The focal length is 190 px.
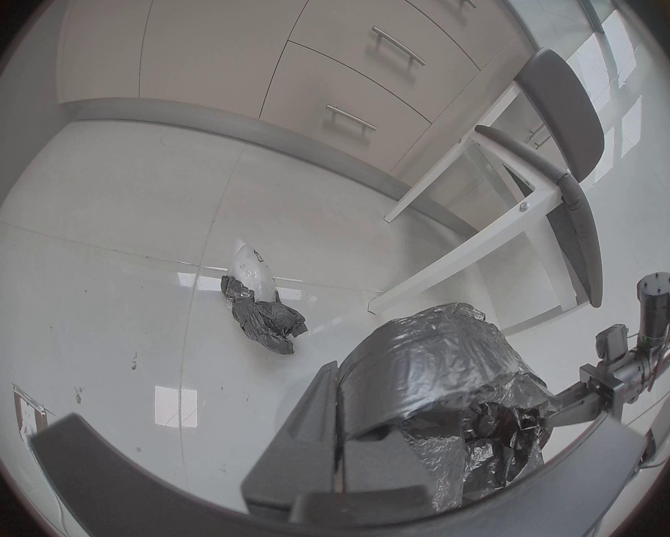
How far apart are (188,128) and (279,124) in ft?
1.039

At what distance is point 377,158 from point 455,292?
0.590 meters

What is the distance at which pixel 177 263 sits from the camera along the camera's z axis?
0.292 m

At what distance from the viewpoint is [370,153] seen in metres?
0.555

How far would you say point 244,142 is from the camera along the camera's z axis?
0.521m

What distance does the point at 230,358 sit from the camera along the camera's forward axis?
27.2cm

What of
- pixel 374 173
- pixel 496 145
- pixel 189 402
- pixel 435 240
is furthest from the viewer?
pixel 435 240

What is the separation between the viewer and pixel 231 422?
0.225 metres

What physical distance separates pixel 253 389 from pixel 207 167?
0.521 m

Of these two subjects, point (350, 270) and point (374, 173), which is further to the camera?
point (374, 173)

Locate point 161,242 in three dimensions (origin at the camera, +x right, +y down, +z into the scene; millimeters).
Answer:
(-329, -48, 289)

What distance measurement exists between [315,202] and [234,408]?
20.27 inches

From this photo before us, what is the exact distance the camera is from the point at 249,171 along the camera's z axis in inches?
18.68

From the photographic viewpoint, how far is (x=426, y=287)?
0.336 meters

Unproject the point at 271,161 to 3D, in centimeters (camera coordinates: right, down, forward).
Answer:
(-19.7, -33.1, 53.5)

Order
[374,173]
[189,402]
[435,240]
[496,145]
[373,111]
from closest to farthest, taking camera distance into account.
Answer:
[189,402]
[496,145]
[373,111]
[374,173]
[435,240]

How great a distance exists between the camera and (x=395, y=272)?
566mm

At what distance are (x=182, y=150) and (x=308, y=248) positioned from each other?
0.458m

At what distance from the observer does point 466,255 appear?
0.255 meters

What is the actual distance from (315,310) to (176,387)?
28.4 cm

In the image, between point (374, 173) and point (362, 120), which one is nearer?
point (362, 120)

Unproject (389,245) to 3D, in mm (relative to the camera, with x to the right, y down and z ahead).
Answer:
(176, -74, 614)

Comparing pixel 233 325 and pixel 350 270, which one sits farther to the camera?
pixel 350 270
